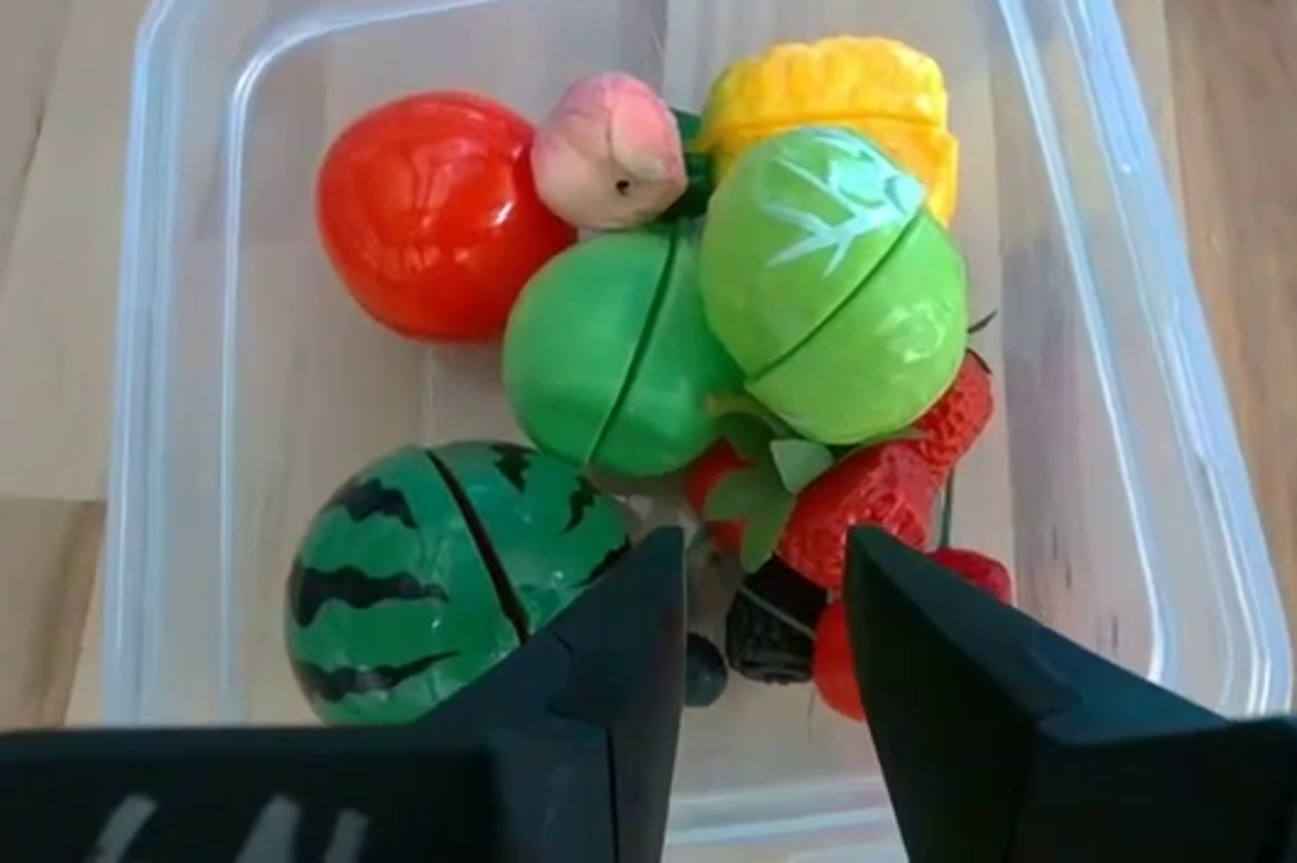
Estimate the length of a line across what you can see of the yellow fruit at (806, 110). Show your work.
Real size ≈ 5.3 cm
Edges: (712, 92), (955, 139)
Apparent size = √((955 - 712)² + (139 - 92)²) = 248 px
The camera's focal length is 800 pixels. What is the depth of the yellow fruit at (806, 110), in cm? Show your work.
Depth = focal length · real size / apparent size = 800 · 5.3 / 248 = 17.1 cm
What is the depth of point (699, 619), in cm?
17.8
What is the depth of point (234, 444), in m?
0.20
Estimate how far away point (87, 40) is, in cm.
23.5
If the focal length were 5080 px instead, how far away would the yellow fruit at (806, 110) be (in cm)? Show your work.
Depth = focal length · real size / apparent size = 5080 · 5.3 / 248 = 108.6 cm
